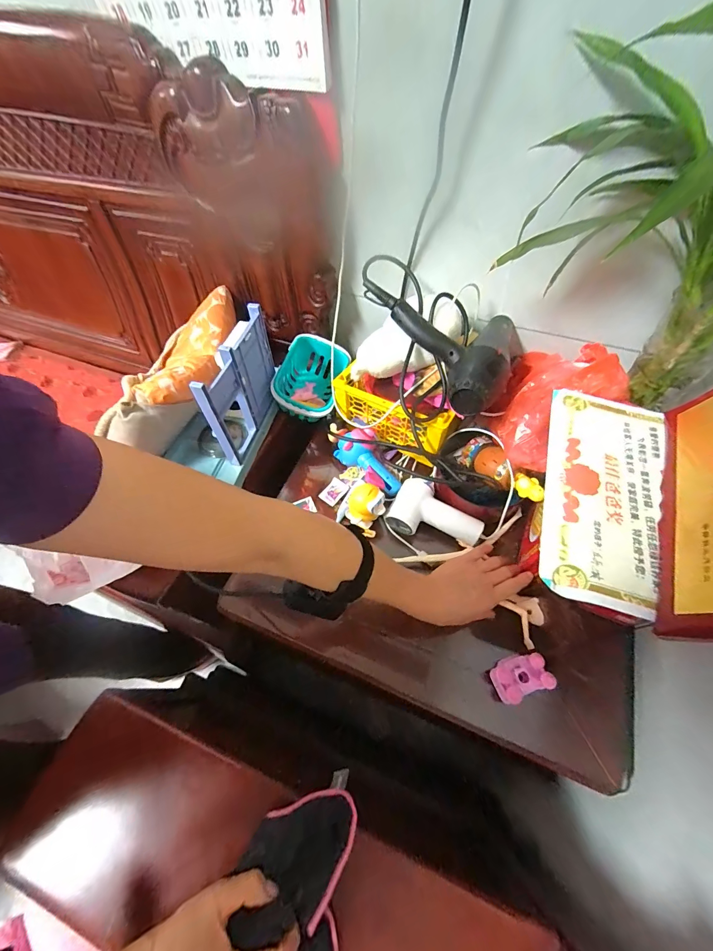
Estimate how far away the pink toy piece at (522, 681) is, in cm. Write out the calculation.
Edge pixels: (498, 698), (553, 675)
Real size ≈ 8.0 cm
Size in pixels = √((553 − 498)² + (698 − 675)²) = 60 px
Focal length ≈ 350 px
Depth = focal length × real size ÷ size in pixels = 350 × 8.0 ÷ 60 = 46.7 cm
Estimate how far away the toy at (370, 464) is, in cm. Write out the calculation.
Edge pixels: (338, 440), (401, 484)
Real size ≈ 14.1 cm
Size in pixels = √((401 − 338)² + (484 − 440)²) = 77 px
Depth = focal length × real size ÷ size in pixels = 350 × 14.1 ÷ 77 = 64.1 cm
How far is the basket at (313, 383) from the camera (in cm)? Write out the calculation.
Edge pixels: (325, 338), (292, 415)
Real size ≈ 16.9 cm
Size in pixels = √((325 − 292)² + (415 − 338)²) = 84 px
Depth = focal length × real size ÷ size in pixels = 350 × 16.9 ÷ 84 = 70.4 cm
